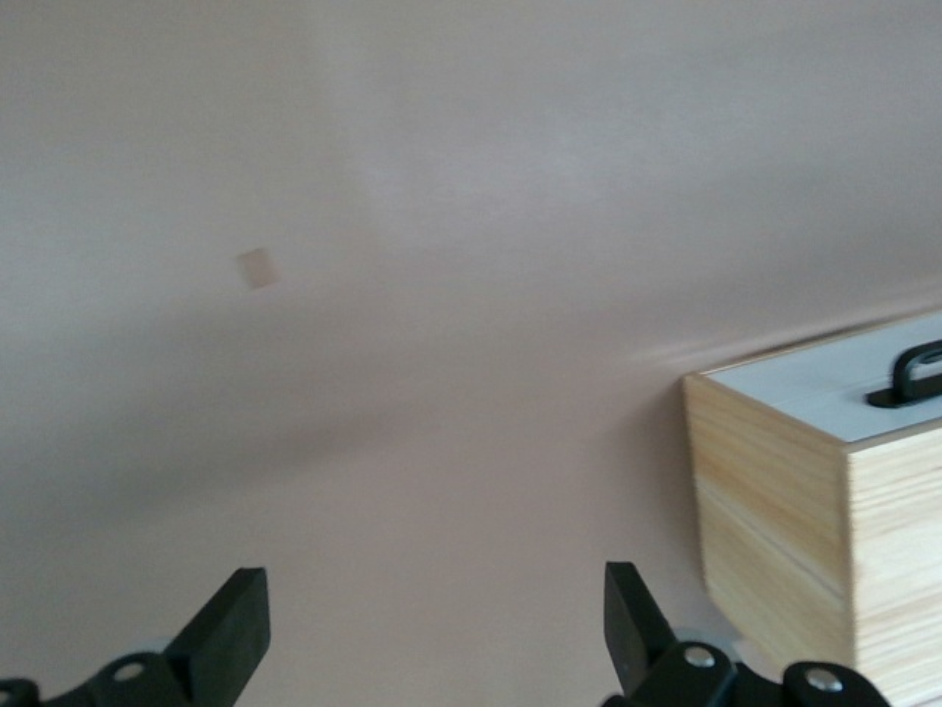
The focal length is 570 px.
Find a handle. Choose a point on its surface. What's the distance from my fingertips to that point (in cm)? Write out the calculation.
Where the fingertips would meet: pixel (439, 575), depth ≈ 16.4 cm
Handle: pixel (907, 377), depth ≈ 40.7 cm
Ahead = object depth - fingertip depth = 40.7 - 16.4 = 24.3 cm
Right of the fingertips ≈ 32.1 cm
Down from the fingertips ≈ -4.9 cm
Distance = √(ahead² + right² + down²) = √(24.3² + 32.1² + (-4.9)²) = 40.6 cm
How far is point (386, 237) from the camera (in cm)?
47.5
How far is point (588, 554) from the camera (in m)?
0.57
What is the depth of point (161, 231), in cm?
44.5
